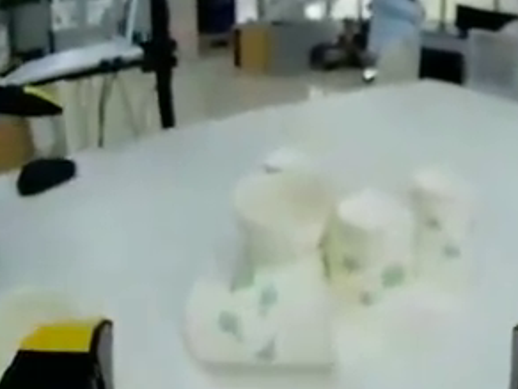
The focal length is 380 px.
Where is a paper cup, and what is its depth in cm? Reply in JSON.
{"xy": [369, 231], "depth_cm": 22.5}
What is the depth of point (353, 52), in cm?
575.4
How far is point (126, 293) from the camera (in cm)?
27.1
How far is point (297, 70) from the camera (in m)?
5.590
